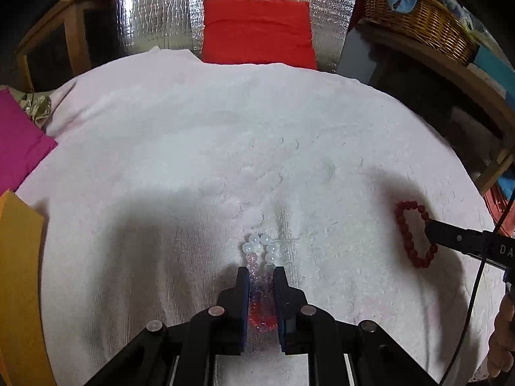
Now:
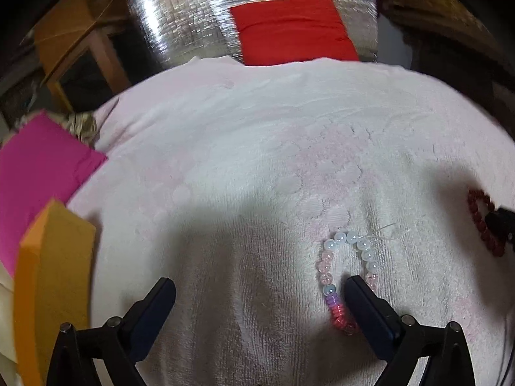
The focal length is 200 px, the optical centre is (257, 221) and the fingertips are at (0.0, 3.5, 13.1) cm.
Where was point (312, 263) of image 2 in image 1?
[226, 258]
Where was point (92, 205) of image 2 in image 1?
[40, 193]
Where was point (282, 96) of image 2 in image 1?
[227, 99]
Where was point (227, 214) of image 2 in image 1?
[158, 210]
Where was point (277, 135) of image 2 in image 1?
[212, 138]
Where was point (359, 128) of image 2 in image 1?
[288, 139]
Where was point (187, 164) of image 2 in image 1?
[128, 159]
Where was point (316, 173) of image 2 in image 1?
[238, 178]
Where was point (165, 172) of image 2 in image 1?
[108, 165]
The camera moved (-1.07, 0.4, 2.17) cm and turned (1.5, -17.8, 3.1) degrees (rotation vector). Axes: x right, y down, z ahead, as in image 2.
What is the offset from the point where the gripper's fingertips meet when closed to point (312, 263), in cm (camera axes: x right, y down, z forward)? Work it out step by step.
Same point in image 1: (226, 258)
Lens distortion: too large to triangulate
Estimated depth ≈ 11.4 cm
Right of the camera ≈ 3.3 cm
Down from the camera ≈ 2.5 cm
From the fingertips = (right, down, depth) - fingertips = (3.3, 2.5, 11.4) - (0.0, 3.5, 13.1) = (3.3, -1.0, -1.7) cm
Is that point where the fingertips would close? maybe
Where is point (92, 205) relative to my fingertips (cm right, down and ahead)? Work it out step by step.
Same point in image 1: (40, 193)
Lens distortion: too large to triangulate
Estimated depth ≈ 21.7 cm
Right of the camera ≈ -24.1 cm
Down from the camera ≈ -2.4 cm
From the fingertips = (right, down, depth) - fingertips = (-24.1, -2.4, 21.7) - (0.0, 3.5, 13.1) = (-24.1, -5.9, 8.6) cm
Is that point where the fingertips would close? no
